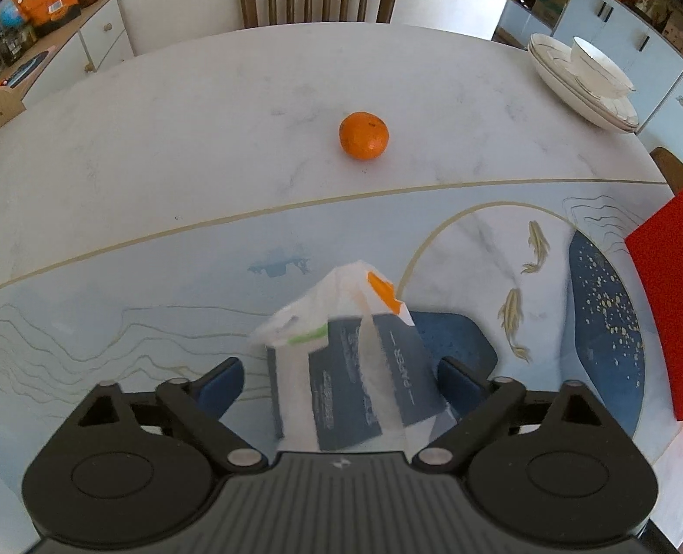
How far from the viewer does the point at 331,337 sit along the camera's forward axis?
115 mm

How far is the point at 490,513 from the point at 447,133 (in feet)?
0.94

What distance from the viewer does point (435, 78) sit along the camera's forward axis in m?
0.30

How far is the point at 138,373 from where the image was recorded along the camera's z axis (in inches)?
6.41

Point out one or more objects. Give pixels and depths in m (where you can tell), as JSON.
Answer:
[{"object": "bowl", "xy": [583, 86]}, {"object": "mandarin", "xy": [364, 136], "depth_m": 0.214}, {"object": "tissue pack", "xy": [344, 368], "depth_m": 0.109}, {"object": "round table", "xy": [170, 177], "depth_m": 0.219}]

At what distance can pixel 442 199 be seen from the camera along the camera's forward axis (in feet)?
0.75

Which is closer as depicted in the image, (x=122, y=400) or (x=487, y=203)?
(x=122, y=400)

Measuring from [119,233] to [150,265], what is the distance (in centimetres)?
4.4

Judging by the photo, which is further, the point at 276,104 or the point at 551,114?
the point at 551,114

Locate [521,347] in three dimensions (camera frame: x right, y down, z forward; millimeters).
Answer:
(120, 47, 189)

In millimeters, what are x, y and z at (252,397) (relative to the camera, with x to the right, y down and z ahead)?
(-49, 66, 166)

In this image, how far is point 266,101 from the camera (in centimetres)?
25.9

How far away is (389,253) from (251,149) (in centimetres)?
13.4

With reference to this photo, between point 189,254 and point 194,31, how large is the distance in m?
1.00

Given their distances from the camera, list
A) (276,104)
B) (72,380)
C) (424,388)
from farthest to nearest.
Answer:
1. (276,104)
2. (72,380)
3. (424,388)

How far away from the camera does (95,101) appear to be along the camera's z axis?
26.0 centimetres

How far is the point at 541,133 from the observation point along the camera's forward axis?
0.29 m

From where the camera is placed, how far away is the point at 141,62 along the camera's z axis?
291 mm
